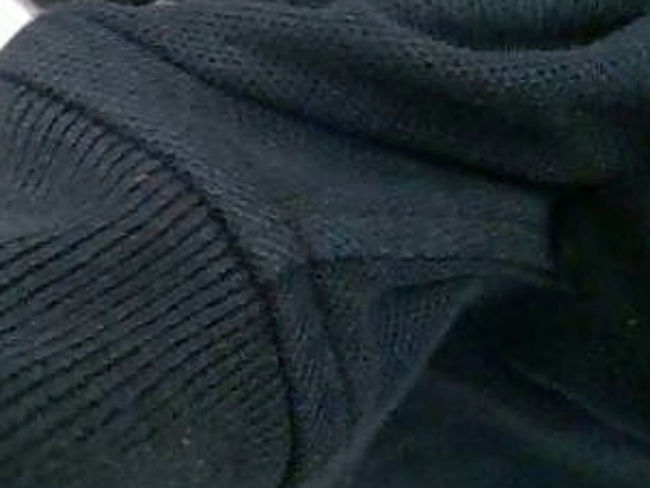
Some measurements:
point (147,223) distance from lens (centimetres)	7.1
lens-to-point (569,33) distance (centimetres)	8.9
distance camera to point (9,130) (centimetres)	7.6
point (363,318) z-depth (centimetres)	8.4
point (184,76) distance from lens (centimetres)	8.0
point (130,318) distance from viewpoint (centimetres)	6.9
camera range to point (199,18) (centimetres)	8.2
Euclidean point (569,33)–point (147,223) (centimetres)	4.7
